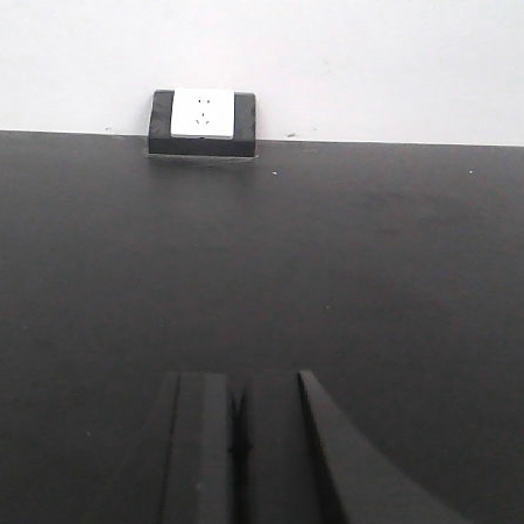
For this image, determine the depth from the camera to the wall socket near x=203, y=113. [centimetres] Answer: Approx. 79.4 centimetres
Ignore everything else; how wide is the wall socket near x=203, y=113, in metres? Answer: Approx. 0.085 metres
